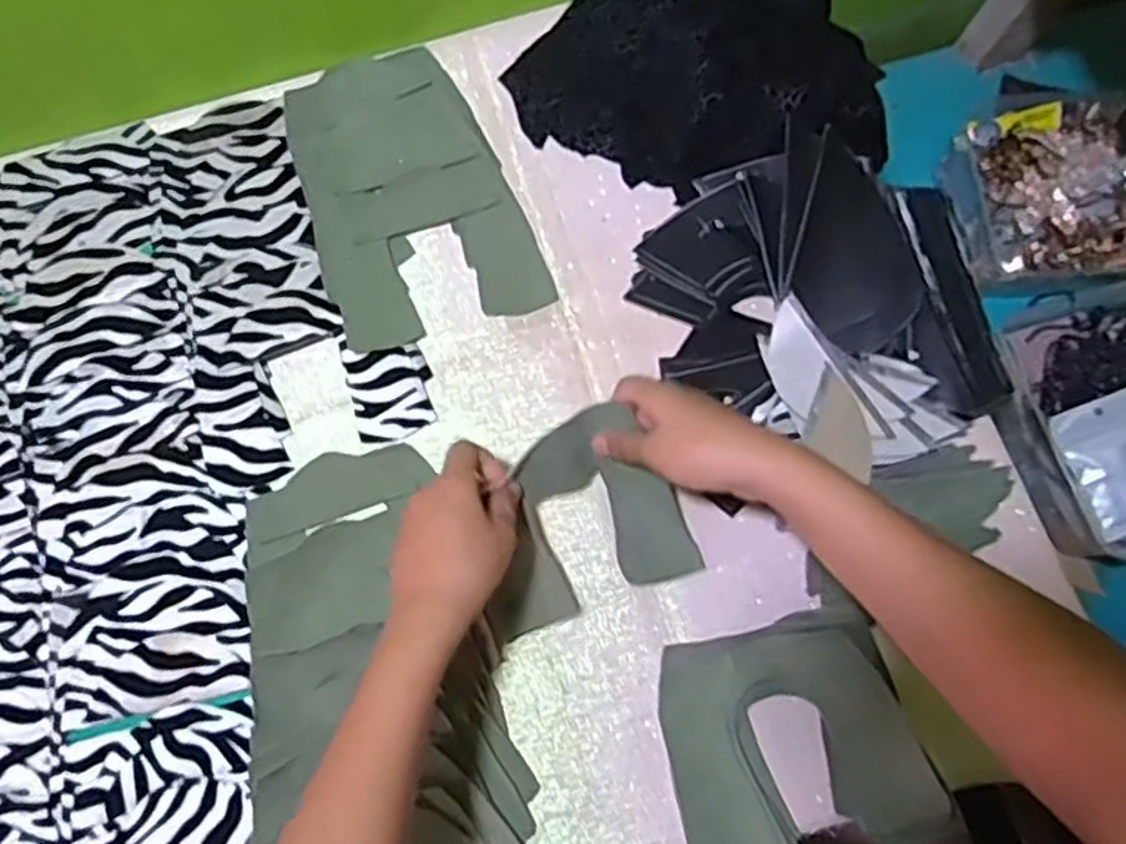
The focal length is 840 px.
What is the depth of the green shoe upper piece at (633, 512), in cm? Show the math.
Edges: (490, 627), (699, 549)
True span ~ 14.2 cm
Span in the image = sqrt((699 - 490)**2 + (627 - 549)**2) = 223 px
Distance = focal length * true span / span in the image = 840 * 14.2 / 223 = 53.5 cm
